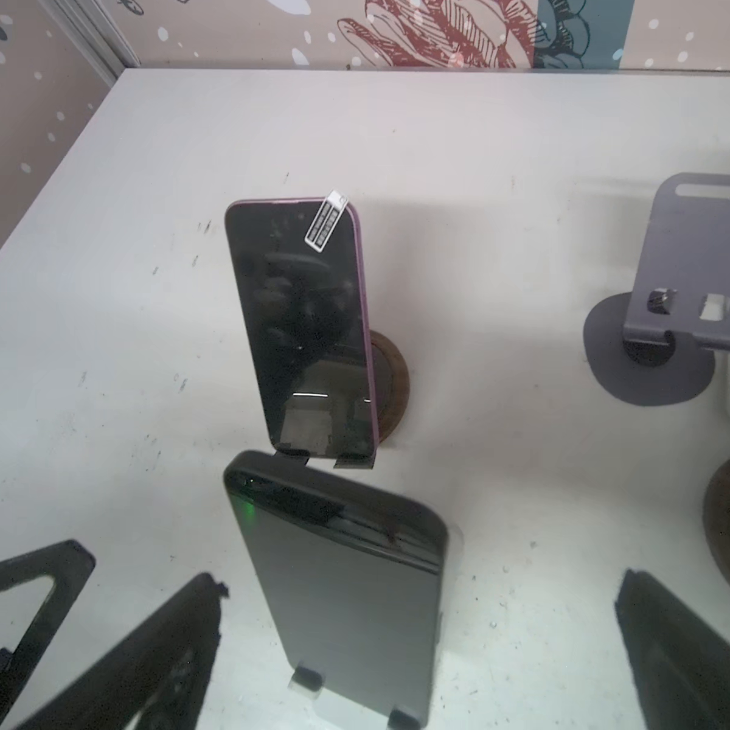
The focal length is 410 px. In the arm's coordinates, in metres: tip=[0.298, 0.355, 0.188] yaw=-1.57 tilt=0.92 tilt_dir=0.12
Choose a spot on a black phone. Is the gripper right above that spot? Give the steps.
Black phone: pixel (340, 594)
Where the gripper would land: (437, 590)
Error right in the image ≈ -0.037 m
Error up in the image ≈ -0.003 m
Image right, in the arm's axes = (cos(yaw), sin(yaw)) = (cos(-1.57), sin(-1.57)) = (0.001, -1.000)
Image up, in the arm's axes = (-sin(yaw), cos(yaw)) = (1.000, 0.001)
Move = error right × image right + error up × image up = -0.037 × (0.001, -1.000) + (-0.003) × (1.000, 0.001) = (-0.003, 0.037) m
Target = tip + move = (0.298, 0.355) + (-0.003, 0.037) = (0.295, 0.392) m
Distance to move = √((-0.003)² + 0.037²) = 0.037 m
Lined up (within 0.02 m)? 0.037 ≥ 0.02, so no
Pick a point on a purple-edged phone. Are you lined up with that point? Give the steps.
Purple-edged phone: pixel (300, 328)
Where the gripper would land: (437, 590)
Error right in the image ≈ -0.083 m
Error up in the image ≈ 0.118 m
Image right, in the arm's axes = (cos(yaw), sin(yaw)) = (cos(-1.57), sin(-1.57)) = (0.001, -1.000)
Image up, in the arm's axes = (-sin(yaw), cos(yaw)) = (1.000, 0.001)
Move = error right × image right + error up × image up = -0.083 × (0.001, -1.000) + 0.118 × (1.000, 0.001) = (0.118, 0.083) m
Target = tip + move = (0.298, 0.355) + (0.118, 0.083) = (0.416, 0.438) m
Distance to move = √(0.118² + 0.083²) = 0.144 m
Lined up (within 0.02 m)? 0.144 ≥ 0.02, so no
